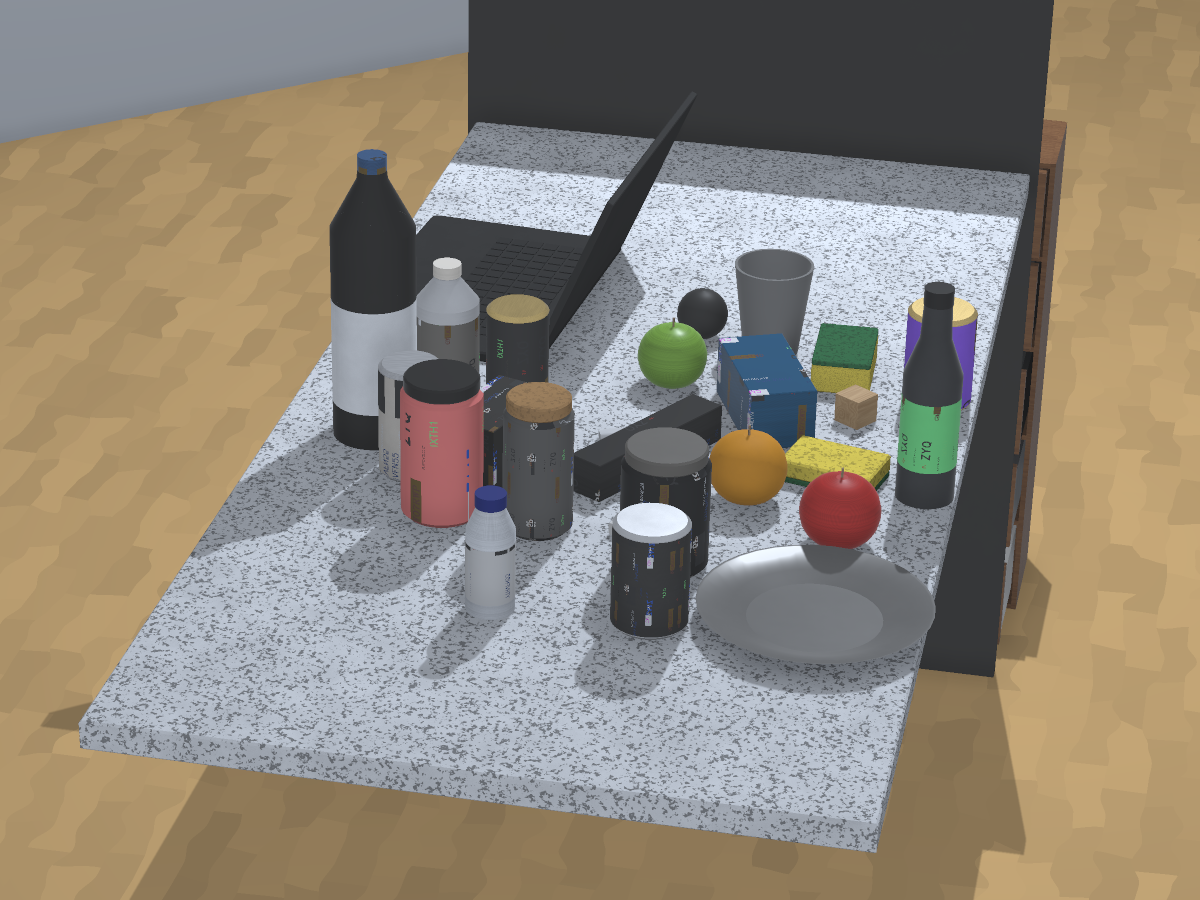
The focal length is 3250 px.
* **line length the bottle at (449, 315) to the surface at (953, 423):** 0.6 meters
* **dist the sponge at (844, 357) to the surface at (422, 417):** 0.6 meters
* **true distance the surface at (811, 642) to the surface at (1037, 606):** 1.6 meters
* **the surface at (741, 364) → the surface at (749, 620) length:** 0.4 meters
* **depth to the bottle at (449, 315):** 3.4 meters
* **depth of the sponge at (844, 357):** 3.5 meters
